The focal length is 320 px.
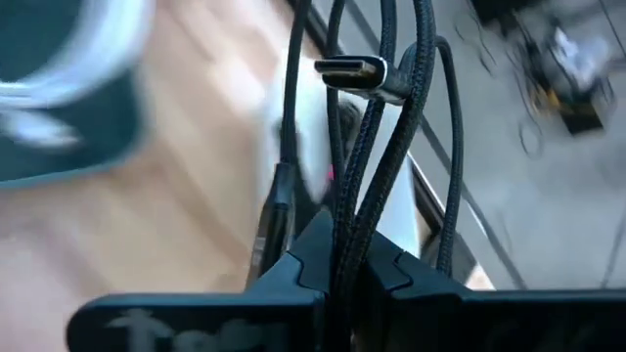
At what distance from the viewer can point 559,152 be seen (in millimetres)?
2827

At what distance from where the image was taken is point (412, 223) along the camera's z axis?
12.80 inches

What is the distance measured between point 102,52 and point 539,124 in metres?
3.296

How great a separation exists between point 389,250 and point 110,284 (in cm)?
25.9

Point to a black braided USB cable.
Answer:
(400, 140)

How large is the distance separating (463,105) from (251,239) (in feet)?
7.399

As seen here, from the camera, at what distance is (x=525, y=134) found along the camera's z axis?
2584 mm

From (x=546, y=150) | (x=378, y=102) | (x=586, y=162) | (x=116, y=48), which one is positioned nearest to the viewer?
(x=378, y=102)

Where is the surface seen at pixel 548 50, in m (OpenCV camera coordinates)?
(2.062, -1.087, 2.739)

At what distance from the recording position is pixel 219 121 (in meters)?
0.317

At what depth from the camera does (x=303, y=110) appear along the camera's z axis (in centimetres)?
35.1

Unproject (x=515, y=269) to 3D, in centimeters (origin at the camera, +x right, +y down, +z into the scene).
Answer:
(145.7, 66.7, 224.4)

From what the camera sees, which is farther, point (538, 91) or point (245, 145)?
point (538, 91)

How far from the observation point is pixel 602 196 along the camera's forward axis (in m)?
3.099

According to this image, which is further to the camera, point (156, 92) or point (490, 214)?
point (490, 214)

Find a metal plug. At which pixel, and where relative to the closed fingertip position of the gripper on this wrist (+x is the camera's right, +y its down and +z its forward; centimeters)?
(354,70), offset (-0.1, -4.2, -3.8)

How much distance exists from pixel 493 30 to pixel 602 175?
1980 mm

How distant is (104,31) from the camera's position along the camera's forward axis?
19.1 centimetres

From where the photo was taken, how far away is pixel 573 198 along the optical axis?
2.835m
